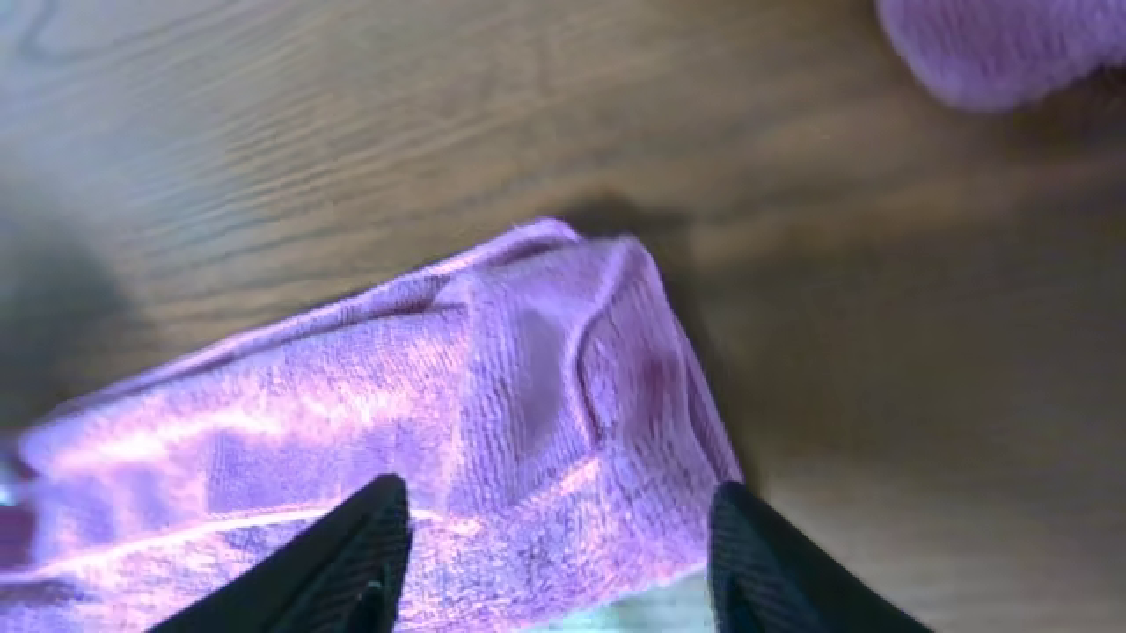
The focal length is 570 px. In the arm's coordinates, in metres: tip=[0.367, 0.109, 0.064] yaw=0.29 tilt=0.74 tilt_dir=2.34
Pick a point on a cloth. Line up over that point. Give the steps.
Cloth: pixel (495, 378)
Where the gripper would land: (644, 495)
Gap right in the image ≈ -0.035 m
Gap up in the image ≈ 0.029 m
Image right, in the arm's axes = (cos(yaw), sin(yaw)) = (cos(0.29), sin(0.29)) = (0.958, 0.286)
Image up, in the arm's axes = (-sin(yaw), cos(yaw)) = (-0.286, 0.958)
Move = gap right · image right + gap up · image up = -0.035 · (0.958, 0.286) + 0.029 · (-0.286, 0.958) = (-0.042, 0.018) m
New position = tip + move = (0.367, 0.109) + (-0.042, 0.018) = (0.325, 0.127) m
Length of the move = √((-0.042)² + 0.018²) = 0.046 m
Lined up to begin with (within 0.02 m)? 0.046 ≥ 0.02, so no
